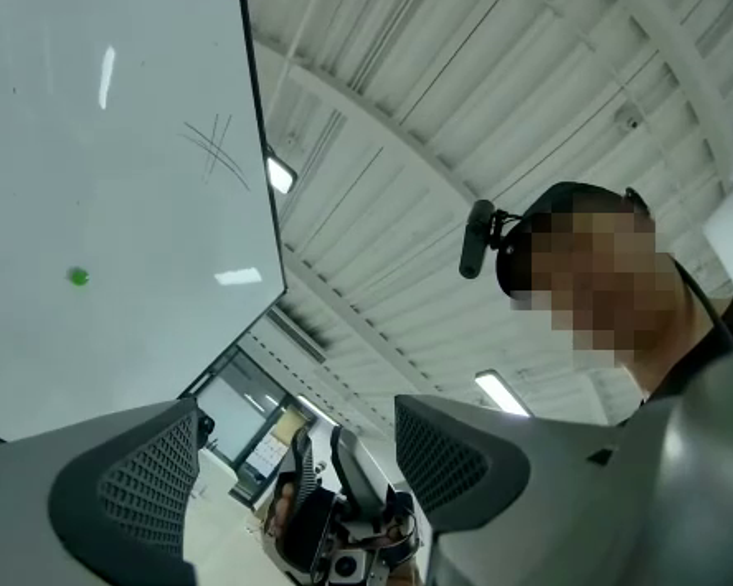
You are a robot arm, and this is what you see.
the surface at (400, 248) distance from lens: 2007 mm
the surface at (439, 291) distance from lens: 2136 mm
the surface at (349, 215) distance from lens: 1989 mm
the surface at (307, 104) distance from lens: 1466 mm
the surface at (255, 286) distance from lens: 715 mm
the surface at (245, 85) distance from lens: 396 mm
